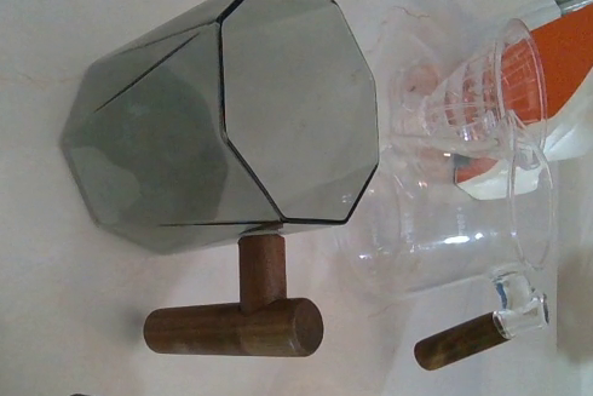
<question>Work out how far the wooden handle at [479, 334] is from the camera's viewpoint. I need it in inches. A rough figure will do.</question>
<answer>It's roughly 12 inches from the lens.</answer>
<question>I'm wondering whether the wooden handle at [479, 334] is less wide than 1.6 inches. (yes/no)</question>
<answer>yes</answer>
